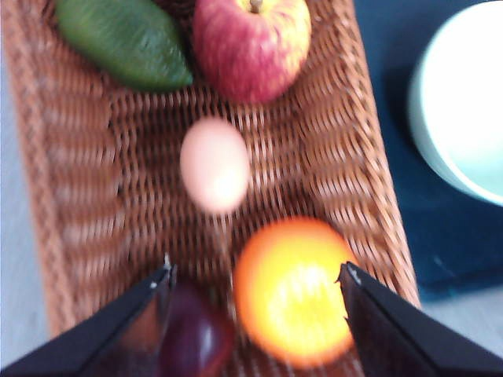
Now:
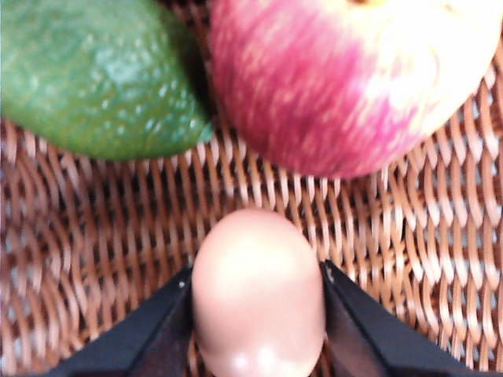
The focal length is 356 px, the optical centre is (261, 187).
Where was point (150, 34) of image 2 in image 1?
[166, 24]
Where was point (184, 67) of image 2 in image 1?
[180, 42]
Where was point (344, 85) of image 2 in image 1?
[244, 39]
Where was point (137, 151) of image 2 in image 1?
[157, 81]
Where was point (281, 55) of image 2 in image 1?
[220, 29]
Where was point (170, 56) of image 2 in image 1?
[175, 35]
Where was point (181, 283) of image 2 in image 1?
on the gripper
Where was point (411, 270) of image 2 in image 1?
[306, 166]
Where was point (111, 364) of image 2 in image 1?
on the gripper
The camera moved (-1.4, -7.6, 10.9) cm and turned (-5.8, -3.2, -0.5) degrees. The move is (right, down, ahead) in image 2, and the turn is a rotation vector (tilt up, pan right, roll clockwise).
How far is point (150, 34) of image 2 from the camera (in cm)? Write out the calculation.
Match in image 1: (166, 24)
Lens distortion: small
Without the rotation = (166, 24) rotated by (5.8, 3.2, 0.5) degrees = (184, -20)
Parallax in y = -20 - 34 = -54 px
Pixels from centre = -20 - 187 = -207 px
Depth = (focal length * move down - pixels from centre * move ahead) / parallax = (356 * (-7.6) - (-207) * 10.9) / (-54) = (-2705.6 - (-2256.3)) / (-54) = -449.3 / (-54) = 8.3 cm
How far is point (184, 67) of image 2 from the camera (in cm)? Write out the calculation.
Match in image 1: (180, 42)
Lens distortion: small
Without the rotation = (180, 42) rotated by (5.8, 3.2, 0.5) degrees = (199, -1)
Parallax in y = -1 - 67 = -68 px
Pixels from centre = -1 - 187 = -188 px
Depth = (focal length * move down - pixels from centre * move ahead) / parallax = (356 * (-7.6) - (-188) * 10.9) / (-68) = (-2705.6 - (-2049.2)) / (-68) = -656.4 / (-68) = 9.7 cm
